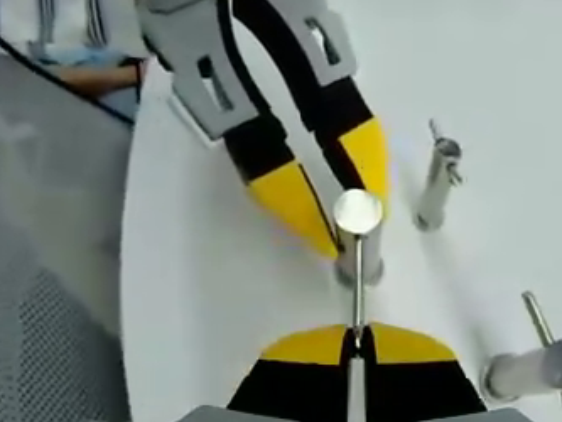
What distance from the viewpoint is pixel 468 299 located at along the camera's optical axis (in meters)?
0.165

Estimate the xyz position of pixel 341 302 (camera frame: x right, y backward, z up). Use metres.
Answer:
(0.030, -0.181, -0.048)

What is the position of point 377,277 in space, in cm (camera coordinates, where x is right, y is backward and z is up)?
(5.0, -18.3, -3.6)

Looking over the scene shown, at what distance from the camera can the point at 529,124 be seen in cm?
21.3

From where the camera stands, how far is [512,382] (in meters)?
0.114

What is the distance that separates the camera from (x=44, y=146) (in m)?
0.210

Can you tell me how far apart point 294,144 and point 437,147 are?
117mm

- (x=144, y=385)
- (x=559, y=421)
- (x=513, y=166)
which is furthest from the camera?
(x=513, y=166)

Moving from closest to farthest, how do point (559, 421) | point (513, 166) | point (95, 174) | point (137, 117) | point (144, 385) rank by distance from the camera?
point (559, 421) → point (144, 385) → point (513, 166) → point (95, 174) → point (137, 117)

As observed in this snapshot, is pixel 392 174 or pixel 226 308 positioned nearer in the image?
pixel 226 308

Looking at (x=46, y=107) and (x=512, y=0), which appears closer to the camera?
(x=46, y=107)

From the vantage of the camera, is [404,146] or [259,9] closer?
[259,9]

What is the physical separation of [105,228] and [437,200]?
221 millimetres

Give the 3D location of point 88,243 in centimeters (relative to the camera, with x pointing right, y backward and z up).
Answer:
(-13.6, -22.5, -2.6)

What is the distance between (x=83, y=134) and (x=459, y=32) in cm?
34.8

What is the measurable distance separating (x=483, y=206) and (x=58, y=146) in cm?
28.9

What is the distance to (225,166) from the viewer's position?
0.798ft

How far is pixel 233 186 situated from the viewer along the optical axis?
0.233 m

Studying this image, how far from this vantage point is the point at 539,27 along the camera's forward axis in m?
0.273

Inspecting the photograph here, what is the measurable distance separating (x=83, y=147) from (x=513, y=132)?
0.320 meters

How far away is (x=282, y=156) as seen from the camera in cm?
13.8

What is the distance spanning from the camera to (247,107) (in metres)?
0.136

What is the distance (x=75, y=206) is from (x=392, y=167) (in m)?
0.219
